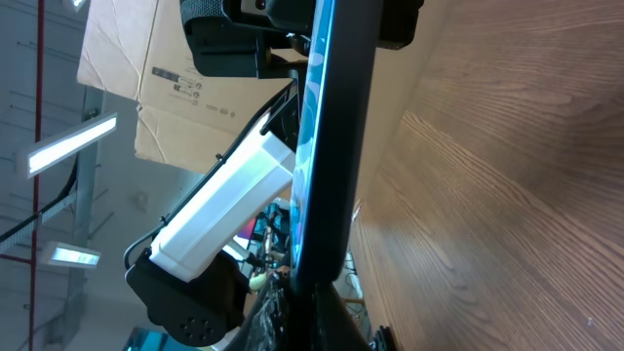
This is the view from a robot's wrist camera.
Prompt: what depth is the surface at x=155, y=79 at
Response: It's about 80.1 cm away.

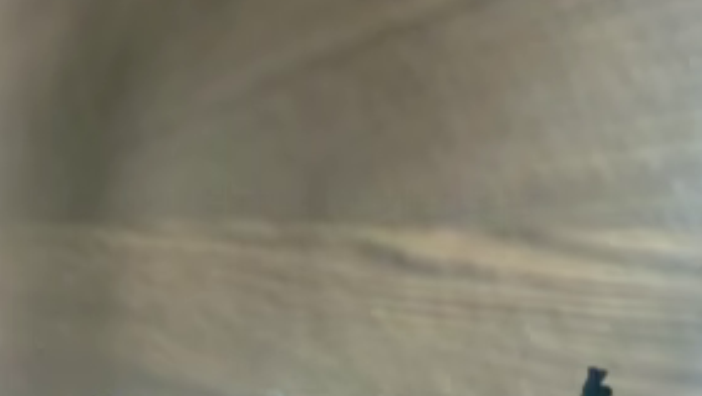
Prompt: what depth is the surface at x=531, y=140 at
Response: It's about 25.0 cm away.

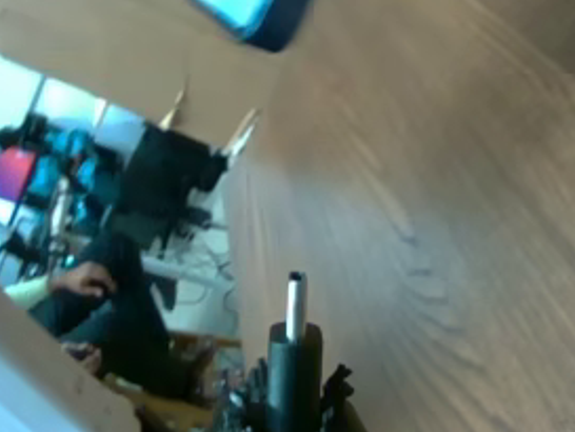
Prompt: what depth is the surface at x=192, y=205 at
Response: It's about 331.4 cm away.

